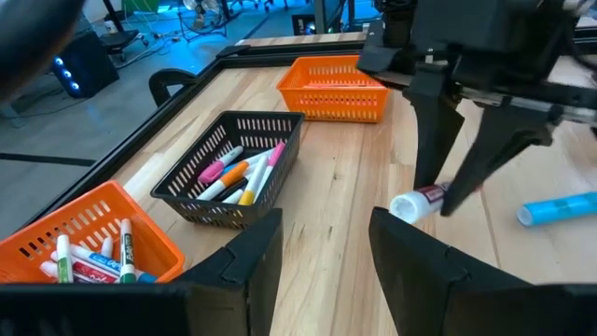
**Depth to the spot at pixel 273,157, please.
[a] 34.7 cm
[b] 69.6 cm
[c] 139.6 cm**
a

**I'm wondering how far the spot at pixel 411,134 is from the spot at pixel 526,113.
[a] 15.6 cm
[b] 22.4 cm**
b

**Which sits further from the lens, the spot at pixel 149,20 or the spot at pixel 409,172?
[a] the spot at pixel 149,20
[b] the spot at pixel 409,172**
a

